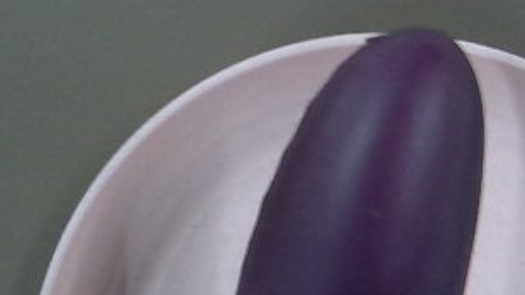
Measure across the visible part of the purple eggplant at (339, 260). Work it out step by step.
Physical size ~ 4.7 cm
Opposite edges: (249, 243), (462, 284)
Size in the image = sqrt((462 - 249)**2 + (284 - 243)**2) = 217 px
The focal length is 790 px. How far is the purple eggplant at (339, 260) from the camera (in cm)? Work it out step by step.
Depth = focal length * physical size / size in the image = 790 * 4.7 / 217 = 17.1 cm
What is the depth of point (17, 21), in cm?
25.6
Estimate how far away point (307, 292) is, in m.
0.160
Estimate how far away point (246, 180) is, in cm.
23.6
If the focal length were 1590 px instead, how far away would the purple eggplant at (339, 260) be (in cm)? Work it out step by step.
Depth = focal length * physical size / size in the image = 1590 * 4.7 / 217 = 34.4 cm
